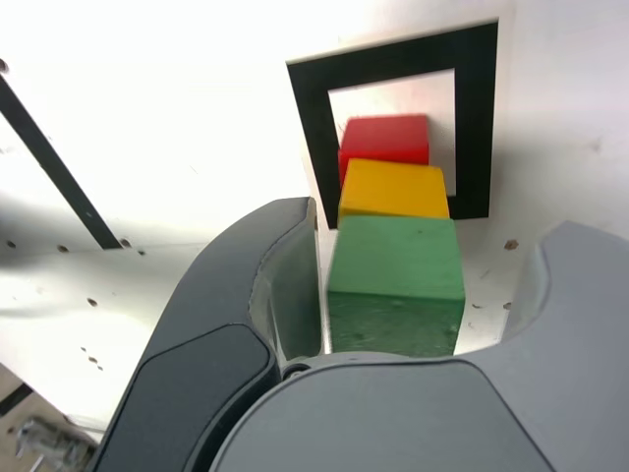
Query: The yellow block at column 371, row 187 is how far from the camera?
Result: 15.3 cm
